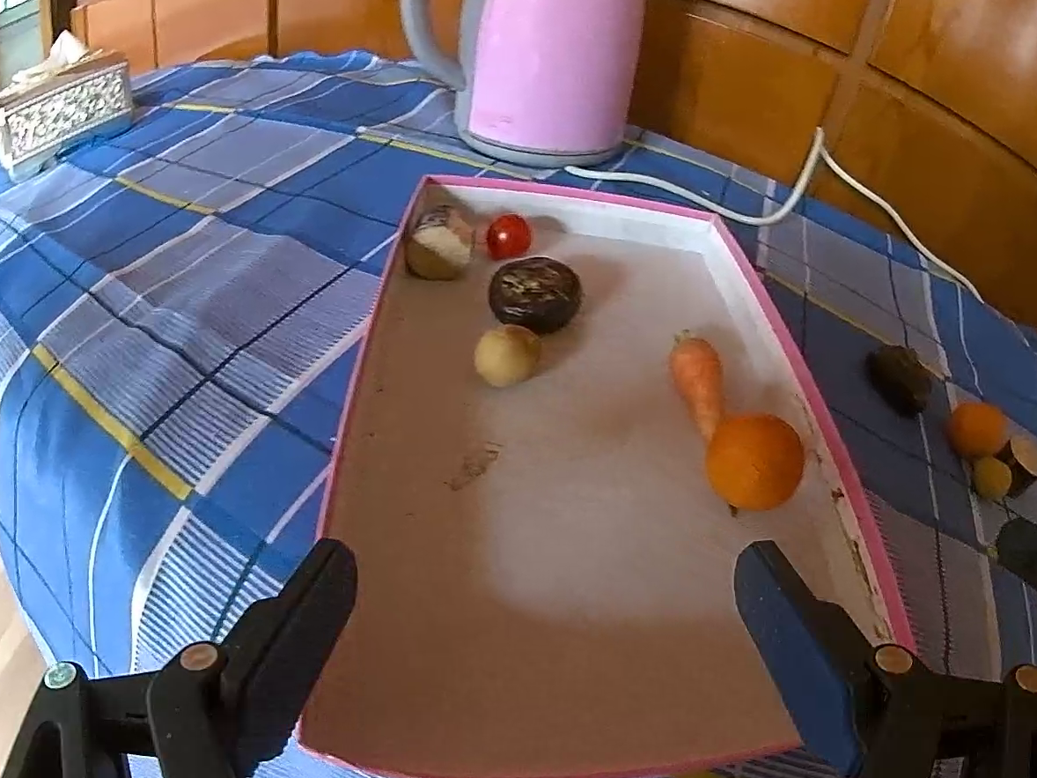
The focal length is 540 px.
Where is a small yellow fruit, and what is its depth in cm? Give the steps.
Pixel: (506, 354)
Edges: (474, 356), (539, 356)
Span in the image = 539 - 474 = 65 px
Actual span ≈ 2.6 cm
Distance from the camera = focal length × actual span / span in the image = 540 × 2.6 / 65 = 21.6 cm
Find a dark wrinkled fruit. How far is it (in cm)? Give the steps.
Pixel: (536, 294)
Edges: (491, 279), (579, 307)
Span in the image = √((579 - 491)² + (307 - 279)²) = 92 px
Actual span ≈ 4.2 cm
Distance from the camera = focal length × actual span / span in the image = 540 × 4.2 / 92 = 24.7 cm
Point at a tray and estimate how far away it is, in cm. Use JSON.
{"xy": [540, 537], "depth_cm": 17.9}
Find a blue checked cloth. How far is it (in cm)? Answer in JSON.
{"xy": [140, 322], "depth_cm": 21.6}
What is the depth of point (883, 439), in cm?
25.4
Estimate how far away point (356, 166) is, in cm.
36.0
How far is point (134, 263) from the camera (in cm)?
25.1
